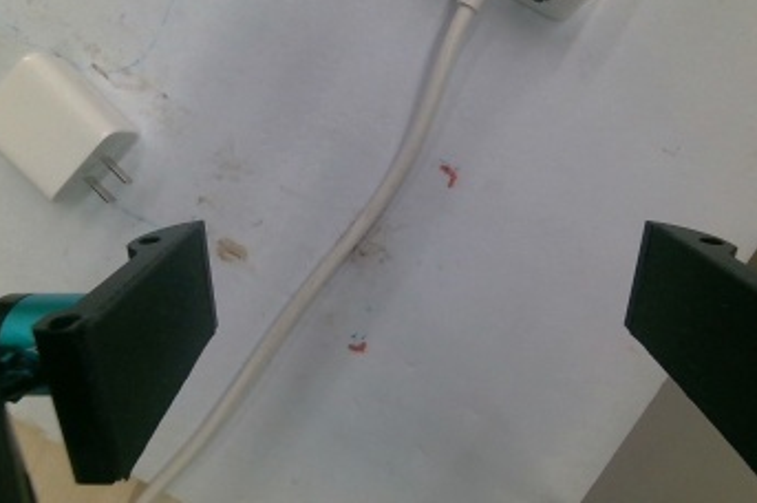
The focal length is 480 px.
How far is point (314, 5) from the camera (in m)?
0.22
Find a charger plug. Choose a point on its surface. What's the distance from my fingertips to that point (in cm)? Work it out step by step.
Where the fingertips would meet: pixel (418, 270), depth ≈ 11.4 cm
Charger plug: pixel (51, 137), depth ≈ 20.8 cm
Ahead = object depth - fingertip depth = 20.8 - 11.4 = 9.4 cm
Right of the fingertips ≈ -15.2 cm
Down from the fingertips ≈ -5.2 cm
Straight-line distance = sqrt(ahead^2 + right^2 + down^2) = sqrt(9.4^2 + (-15.2)^2 + (-5.2)^2) = 18.6 cm
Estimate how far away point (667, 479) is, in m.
0.24
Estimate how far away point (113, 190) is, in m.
0.24
